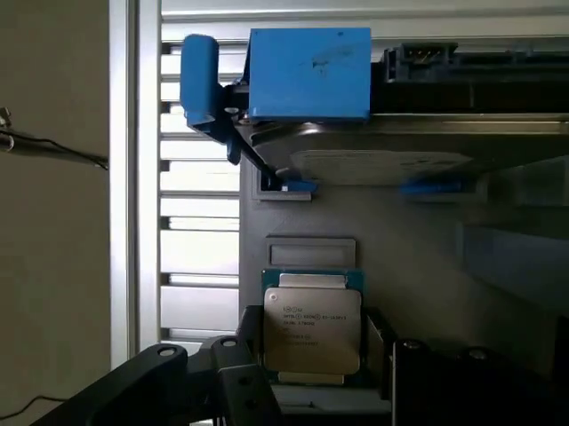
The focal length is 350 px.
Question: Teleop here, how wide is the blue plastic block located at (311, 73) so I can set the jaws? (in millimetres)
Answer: roughly 25 millimetres

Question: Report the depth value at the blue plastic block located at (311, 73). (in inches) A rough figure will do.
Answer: It's about 3 inches away.

